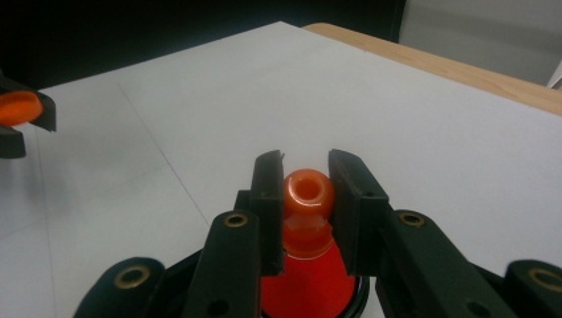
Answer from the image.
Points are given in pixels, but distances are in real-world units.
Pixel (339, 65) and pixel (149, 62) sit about 10.4 inches from each other.
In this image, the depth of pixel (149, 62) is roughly 16.0 inches.
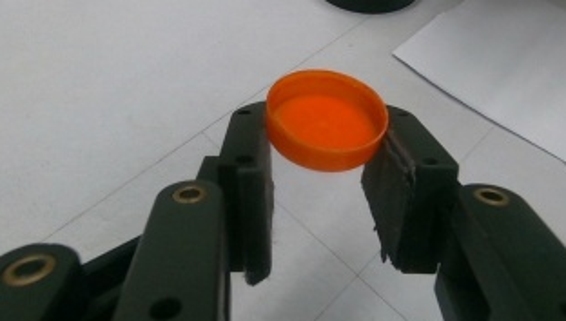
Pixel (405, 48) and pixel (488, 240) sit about 6.5 inches from each other.
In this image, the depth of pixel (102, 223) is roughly 6.0 inches.
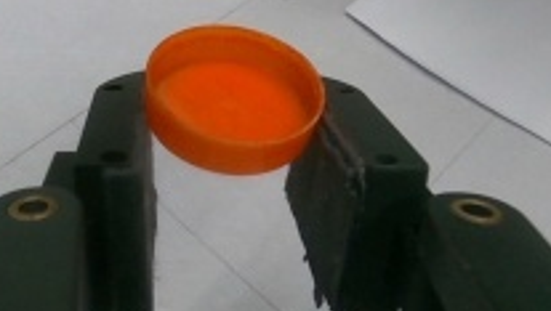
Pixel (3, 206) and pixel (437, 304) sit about 2.4 inches from each other.
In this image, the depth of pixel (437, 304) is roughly 3.2 inches.
